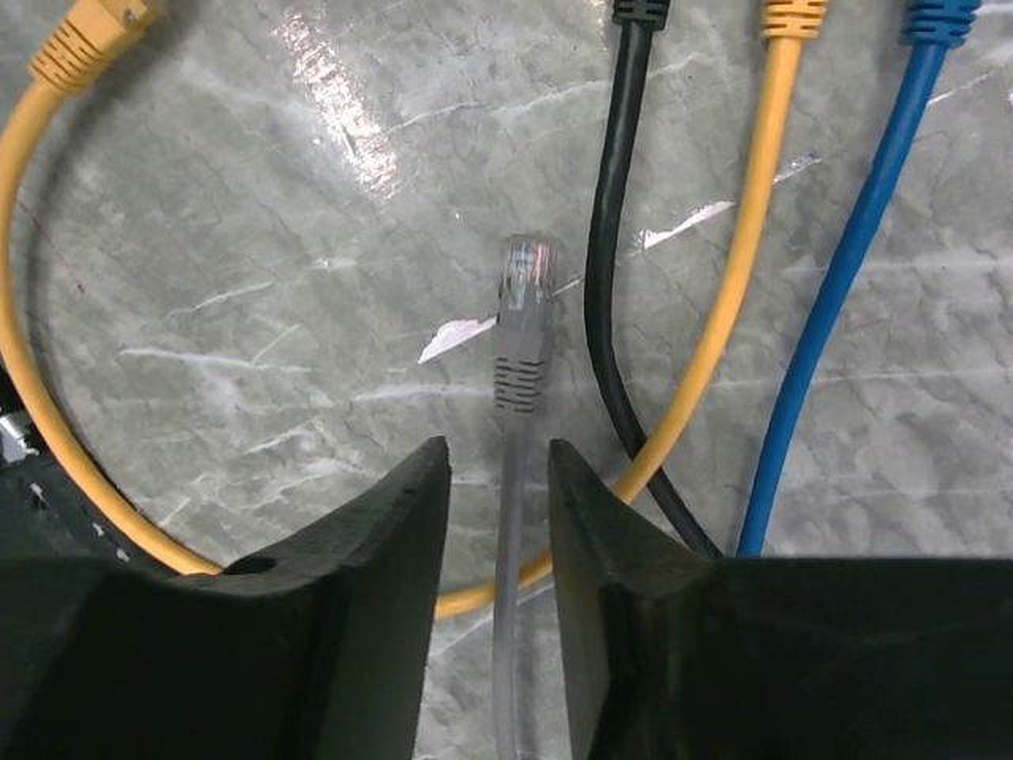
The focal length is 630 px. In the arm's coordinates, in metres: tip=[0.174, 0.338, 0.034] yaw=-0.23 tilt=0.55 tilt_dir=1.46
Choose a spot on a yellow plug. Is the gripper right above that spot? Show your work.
Yellow plug: pixel (97, 30)
Going straight down, the gripper lands at: (502, 430)
Error right in the image ≈ -0.083 m
Error up in the image ≈ 0.092 m
Image right, in the arm's axes = (cos(yaw), sin(yaw)) = (cos(-0.23), sin(-0.23)) = (0.974, -0.228)
Image up, in the arm's axes = (-sin(yaw), cos(yaw)) = (0.228, 0.974)
Move = error right × image right + error up × image up = -0.083 × (0.974, -0.228) + 0.092 × (0.228, 0.974) = (-0.060, 0.109) m
New position = tip + move = (0.174, 0.338) + (-0.060, 0.109) = (0.114, 0.447) m
Distance to move = √((-0.060)² + 0.109²) = 0.124 m
Lined up (within 0.02 m)? 0.124 ≥ 0.02, so no
